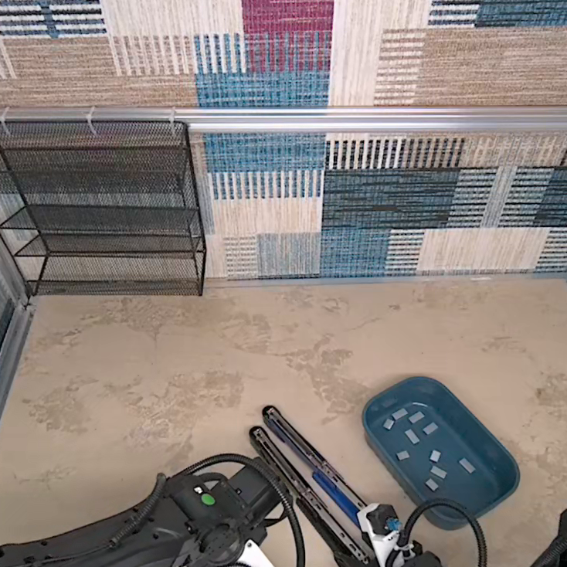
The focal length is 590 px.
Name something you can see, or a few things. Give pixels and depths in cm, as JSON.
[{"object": "teal plastic tray", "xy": [433, 441], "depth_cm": 99.3}, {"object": "black wire mesh shelf", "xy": [85, 208], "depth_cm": 112.3}]
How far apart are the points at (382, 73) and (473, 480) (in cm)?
66.7
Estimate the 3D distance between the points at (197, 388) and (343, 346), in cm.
29.0
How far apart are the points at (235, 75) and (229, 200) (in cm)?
24.8
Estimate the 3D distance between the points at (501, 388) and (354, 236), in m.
0.413
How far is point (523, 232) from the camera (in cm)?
118.8
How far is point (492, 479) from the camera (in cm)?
93.9
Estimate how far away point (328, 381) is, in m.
1.078
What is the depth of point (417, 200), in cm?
113.4
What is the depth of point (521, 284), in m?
1.248
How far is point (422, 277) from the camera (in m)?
1.266
